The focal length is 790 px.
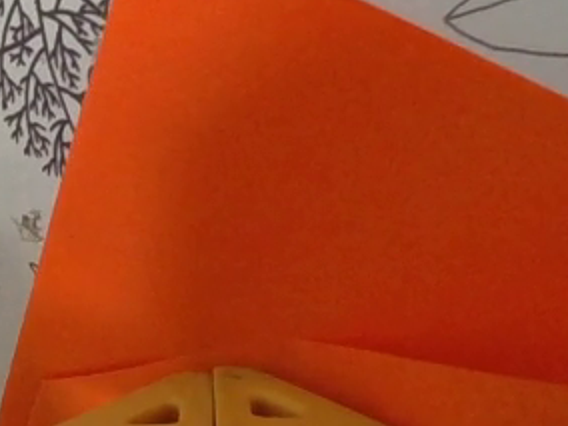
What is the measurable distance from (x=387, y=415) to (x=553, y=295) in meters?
0.021

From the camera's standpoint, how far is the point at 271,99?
0.244ft

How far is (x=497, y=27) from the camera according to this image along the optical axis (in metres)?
0.069

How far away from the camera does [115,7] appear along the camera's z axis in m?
0.077

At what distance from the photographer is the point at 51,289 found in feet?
0.315

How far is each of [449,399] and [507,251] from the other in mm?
15

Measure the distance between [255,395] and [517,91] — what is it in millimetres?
42

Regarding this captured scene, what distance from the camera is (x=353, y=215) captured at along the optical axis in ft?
0.250

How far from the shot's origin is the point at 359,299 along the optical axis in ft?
0.261

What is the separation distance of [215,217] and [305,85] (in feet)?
0.058

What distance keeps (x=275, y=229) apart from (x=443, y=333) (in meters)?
0.019

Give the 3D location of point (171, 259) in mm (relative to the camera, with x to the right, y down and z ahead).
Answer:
(-12, 5, 86)

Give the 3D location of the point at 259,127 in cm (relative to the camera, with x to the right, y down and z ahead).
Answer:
(-0.2, -0.8, 7.6)

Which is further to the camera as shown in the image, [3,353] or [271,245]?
[3,353]

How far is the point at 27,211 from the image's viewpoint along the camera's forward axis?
0.098 meters

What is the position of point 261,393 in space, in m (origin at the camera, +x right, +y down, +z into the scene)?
(-0.003, 0.019, 0.087)

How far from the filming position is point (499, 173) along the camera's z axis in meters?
0.070

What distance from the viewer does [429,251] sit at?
0.075 meters

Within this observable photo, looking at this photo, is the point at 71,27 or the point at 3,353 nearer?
the point at 71,27

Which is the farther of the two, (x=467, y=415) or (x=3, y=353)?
(x=3, y=353)

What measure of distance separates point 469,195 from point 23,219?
57mm
